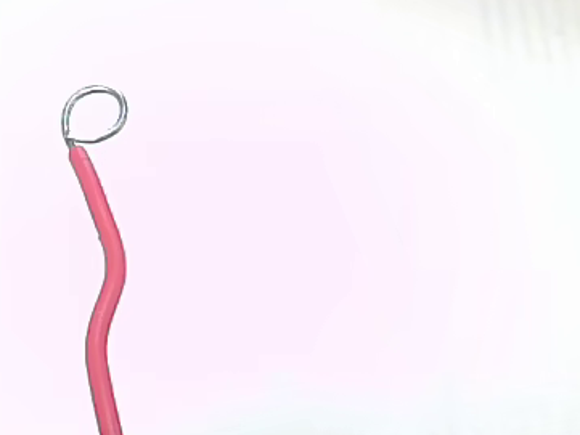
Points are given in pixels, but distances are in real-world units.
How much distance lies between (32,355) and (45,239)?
0.029m

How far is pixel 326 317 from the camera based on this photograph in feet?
0.830

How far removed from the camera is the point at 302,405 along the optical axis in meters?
0.243

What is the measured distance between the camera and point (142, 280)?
0.255 m

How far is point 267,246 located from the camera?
260 mm

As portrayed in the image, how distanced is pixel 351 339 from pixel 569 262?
0.058 meters

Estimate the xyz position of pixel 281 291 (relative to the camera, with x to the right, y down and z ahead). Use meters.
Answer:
(-0.002, 0.017, 0.255)

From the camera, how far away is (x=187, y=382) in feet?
0.802

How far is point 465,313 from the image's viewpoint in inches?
10.03

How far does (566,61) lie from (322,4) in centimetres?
6.8

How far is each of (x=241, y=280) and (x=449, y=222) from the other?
0.052 meters

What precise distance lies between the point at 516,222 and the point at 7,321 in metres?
0.124

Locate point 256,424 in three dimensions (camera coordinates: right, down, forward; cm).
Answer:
(-0.7, 4.5, 24.1)

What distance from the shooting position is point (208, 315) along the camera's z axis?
252 millimetres

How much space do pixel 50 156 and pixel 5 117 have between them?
0.68 inches

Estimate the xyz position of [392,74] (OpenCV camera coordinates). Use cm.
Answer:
(2.7, -3.7, 28.3)

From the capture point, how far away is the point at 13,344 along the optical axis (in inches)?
9.71

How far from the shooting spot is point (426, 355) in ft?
0.819
